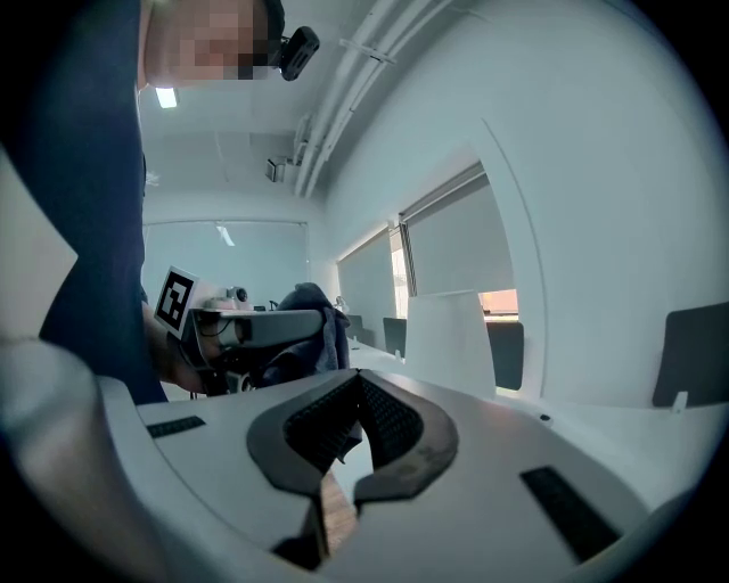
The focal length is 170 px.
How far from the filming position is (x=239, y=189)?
6.511ft

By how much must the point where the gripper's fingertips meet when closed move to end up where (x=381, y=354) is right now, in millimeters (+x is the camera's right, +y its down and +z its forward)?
(124, 418, 1086)

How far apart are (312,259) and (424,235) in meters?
1.749

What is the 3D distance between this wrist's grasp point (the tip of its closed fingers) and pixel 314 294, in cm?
9.6

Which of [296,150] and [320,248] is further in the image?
[320,248]

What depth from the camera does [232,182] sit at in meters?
1.930

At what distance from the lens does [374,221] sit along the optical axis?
1.356 m

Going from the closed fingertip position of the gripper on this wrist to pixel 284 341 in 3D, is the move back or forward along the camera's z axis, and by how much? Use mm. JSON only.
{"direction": "forward", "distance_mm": 49}

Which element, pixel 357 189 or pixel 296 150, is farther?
pixel 296 150

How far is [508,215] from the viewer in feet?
1.620

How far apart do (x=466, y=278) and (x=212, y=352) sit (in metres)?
1.020

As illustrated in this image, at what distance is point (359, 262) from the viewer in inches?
75.16

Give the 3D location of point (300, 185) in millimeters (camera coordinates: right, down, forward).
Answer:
(-899, -1458, 2105)

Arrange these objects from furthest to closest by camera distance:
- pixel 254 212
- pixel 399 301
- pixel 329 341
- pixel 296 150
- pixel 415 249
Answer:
pixel 254 212, pixel 296 150, pixel 399 301, pixel 415 249, pixel 329 341

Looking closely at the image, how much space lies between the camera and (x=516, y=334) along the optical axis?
444mm

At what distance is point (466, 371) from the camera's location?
19.4cm

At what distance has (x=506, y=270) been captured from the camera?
0.660 metres

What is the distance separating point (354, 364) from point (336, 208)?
6.121ft

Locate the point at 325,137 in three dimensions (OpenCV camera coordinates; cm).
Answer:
(-42.0, -162.3, 145.6)

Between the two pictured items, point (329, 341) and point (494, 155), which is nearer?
point (329, 341)

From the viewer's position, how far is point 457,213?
859 millimetres

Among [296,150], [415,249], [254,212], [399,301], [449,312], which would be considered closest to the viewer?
[449,312]

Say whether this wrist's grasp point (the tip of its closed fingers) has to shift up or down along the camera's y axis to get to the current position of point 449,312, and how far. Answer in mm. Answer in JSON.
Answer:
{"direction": "up", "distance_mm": 23}

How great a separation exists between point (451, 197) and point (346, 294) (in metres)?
1.715

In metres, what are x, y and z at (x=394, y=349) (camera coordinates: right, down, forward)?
(0.194, 0.385, 1.071)

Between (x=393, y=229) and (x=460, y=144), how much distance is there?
32.90 inches

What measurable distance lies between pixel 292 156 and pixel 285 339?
10.350ft
